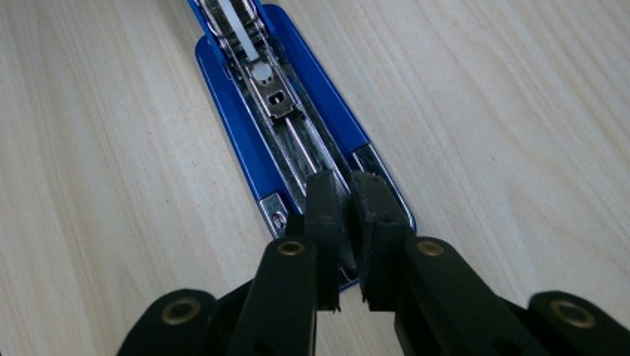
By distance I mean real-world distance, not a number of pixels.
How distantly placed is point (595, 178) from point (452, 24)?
9.6 centimetres

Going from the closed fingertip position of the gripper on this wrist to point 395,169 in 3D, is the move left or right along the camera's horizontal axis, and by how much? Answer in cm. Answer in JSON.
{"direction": "right", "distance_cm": 2.9}

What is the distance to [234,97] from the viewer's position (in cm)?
14.4

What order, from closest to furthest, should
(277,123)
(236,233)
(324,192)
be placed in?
(324,192) → (277,123) → (236,233)

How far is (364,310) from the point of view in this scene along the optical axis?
0.141 meters

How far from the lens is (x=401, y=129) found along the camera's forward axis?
152 mm

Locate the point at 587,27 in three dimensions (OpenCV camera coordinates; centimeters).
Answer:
(13.1, -7.2, 15.4)

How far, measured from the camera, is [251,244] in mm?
148

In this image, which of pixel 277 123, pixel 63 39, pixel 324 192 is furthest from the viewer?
pixel 63 39

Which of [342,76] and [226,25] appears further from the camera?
[342,76]

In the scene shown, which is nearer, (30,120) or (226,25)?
(226,25)

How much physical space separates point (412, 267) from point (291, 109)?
0.078 metres

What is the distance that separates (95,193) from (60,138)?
3.5 centimetres

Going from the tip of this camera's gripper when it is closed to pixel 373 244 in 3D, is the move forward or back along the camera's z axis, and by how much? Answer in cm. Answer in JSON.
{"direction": "back", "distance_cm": 3.8}

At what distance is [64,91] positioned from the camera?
16.5 centimetres

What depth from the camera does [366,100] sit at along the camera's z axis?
15.5 centimetres

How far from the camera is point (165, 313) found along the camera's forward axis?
0.056 meters

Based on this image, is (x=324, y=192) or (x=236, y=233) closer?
(x=324, y=192)

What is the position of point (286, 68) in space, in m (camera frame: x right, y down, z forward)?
(-0.012, -0.044, 0.131)

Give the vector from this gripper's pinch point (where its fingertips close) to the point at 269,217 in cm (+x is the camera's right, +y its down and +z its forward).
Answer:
(-2.7, 1.0, 1.9)

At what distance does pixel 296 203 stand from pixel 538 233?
10.8 centimetres

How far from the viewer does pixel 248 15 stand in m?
0.130

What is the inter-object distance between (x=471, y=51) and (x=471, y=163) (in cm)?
5.6

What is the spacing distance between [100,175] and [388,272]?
0.148 meters

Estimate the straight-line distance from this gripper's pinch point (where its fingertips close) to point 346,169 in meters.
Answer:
0.018

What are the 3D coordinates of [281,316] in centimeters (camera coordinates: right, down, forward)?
(-0.5, 2.2, 5.2)

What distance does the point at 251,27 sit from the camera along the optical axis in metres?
0.130
